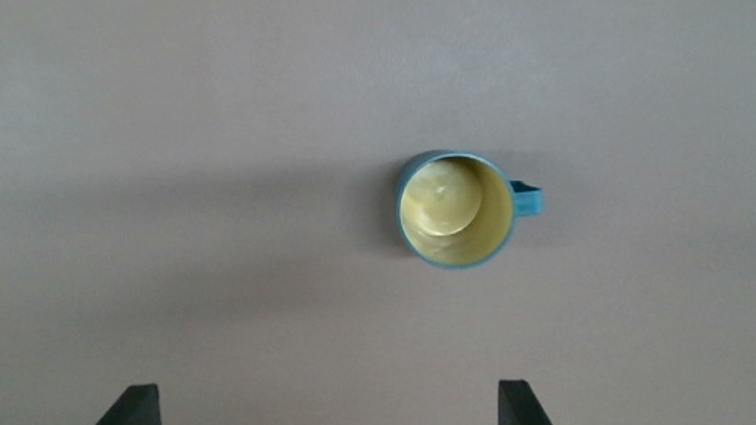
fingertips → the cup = 13.4 inches
